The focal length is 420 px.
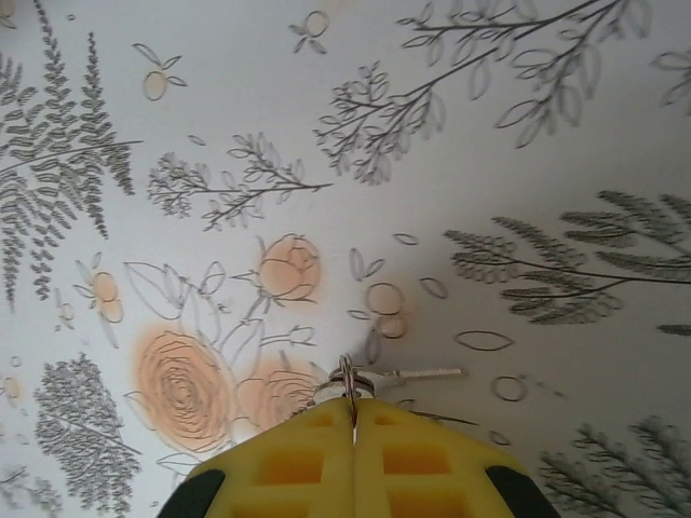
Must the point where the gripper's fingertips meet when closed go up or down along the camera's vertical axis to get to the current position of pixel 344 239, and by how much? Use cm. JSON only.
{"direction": "up", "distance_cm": 4.0}

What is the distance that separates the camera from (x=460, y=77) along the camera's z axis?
0.083 m

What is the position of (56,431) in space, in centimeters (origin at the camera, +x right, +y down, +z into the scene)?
(-11.4, 6.7, 16.2)

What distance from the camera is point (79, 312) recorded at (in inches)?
5.74

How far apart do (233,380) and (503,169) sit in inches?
3.53

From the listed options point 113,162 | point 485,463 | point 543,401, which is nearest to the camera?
point 485,463

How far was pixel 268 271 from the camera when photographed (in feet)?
0.358

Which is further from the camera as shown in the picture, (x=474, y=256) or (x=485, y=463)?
(x=474, y=256)

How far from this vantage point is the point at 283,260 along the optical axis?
0.107 meters

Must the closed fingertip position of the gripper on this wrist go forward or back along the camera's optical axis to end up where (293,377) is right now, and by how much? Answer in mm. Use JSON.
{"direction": "forward", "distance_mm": 17}

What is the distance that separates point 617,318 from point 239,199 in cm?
8.9

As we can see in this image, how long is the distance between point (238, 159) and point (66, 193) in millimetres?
73

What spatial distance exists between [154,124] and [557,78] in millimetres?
103

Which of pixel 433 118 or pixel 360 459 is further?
pixel 433 118

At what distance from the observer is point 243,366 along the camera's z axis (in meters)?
0.117

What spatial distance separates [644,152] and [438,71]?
40 millimetres

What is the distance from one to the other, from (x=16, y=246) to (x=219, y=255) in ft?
0.323

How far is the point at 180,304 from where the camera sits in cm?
12.4

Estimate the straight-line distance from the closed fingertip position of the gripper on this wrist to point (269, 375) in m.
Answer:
0.031

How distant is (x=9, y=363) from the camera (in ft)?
0.558

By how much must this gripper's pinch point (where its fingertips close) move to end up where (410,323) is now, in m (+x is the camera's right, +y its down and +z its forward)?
(0.013, -0.021, 0.001)

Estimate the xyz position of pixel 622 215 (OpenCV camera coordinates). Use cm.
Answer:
(4.9, -0.8, 7.5)

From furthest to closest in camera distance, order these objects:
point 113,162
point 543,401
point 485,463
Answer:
1. point 113,162
2. point 543,401
3. point 485,463

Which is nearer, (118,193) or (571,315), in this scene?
(571,315)

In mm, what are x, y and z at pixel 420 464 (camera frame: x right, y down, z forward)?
(12, 36, 73)

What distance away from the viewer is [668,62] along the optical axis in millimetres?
69

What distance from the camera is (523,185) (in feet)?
0.266
